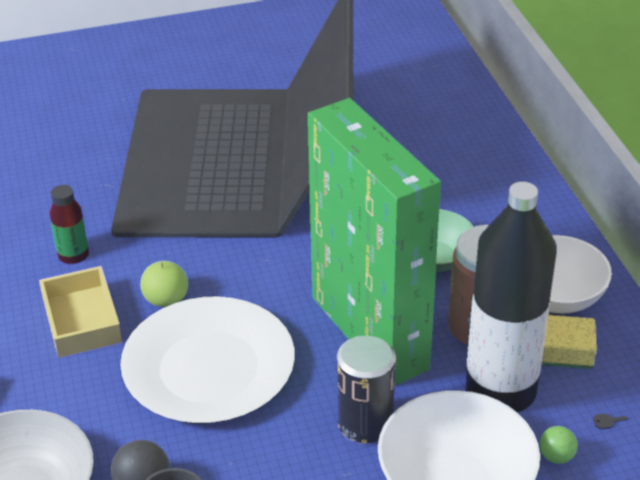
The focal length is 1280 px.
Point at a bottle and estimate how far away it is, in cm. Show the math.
Location: (511, 302)
Endpoints: (474, 290), (549, 301)
Size in pixels = √((549 − 474)² + (301 − 290)²) = 76 px
Actual size ≈ 8.5 cm
Depth = focal length × actual size / size in pixels = 1280 × 8.5 / 76 = 143.2 cm
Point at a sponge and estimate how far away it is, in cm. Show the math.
Location: (569, 342)
Endpoints: (568, 367), (572, 317)
Size in pixels = √((572 − 568)² + (367 − 317)²) = 50 px
Actual size ≈ 6.4 cm
Depth = focal length × actual size / size in pixels = 1280 × 6.4 / 50 = 163.8 cm
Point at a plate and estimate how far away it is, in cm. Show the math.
Location: (207, 359)
Endpoints: (122, 359), (293, 359)
Size in pixels = 293 − 122 = 171 px
Actual size ≈ 21.3 cm
Depth = focal length × actual size / size in pixels = 1280 × 21.3 / 171 = 159.4 cm
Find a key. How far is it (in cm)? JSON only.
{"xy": [607, 420], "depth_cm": 153.4}
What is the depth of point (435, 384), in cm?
158.6
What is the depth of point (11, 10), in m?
2.172
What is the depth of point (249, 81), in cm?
209.9
